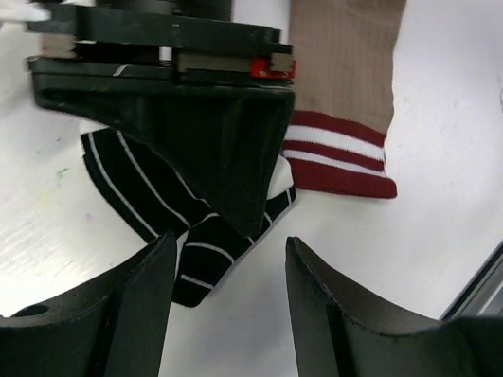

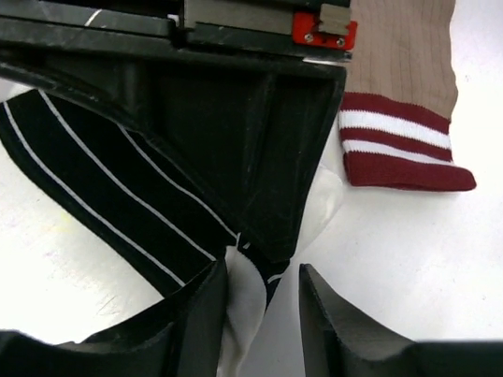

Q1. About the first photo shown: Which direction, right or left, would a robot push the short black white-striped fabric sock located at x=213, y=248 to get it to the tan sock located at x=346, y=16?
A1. Right.

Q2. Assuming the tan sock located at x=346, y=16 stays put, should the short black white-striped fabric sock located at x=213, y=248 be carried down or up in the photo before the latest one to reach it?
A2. Up.

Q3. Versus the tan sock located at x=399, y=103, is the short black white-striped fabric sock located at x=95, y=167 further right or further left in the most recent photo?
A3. Left.

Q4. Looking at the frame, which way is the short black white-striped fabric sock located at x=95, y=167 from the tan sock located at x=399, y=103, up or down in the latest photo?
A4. Down.

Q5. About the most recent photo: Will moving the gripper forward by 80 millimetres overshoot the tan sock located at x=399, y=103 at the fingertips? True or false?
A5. False.

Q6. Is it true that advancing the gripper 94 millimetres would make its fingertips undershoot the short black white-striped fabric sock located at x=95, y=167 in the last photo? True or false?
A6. False.

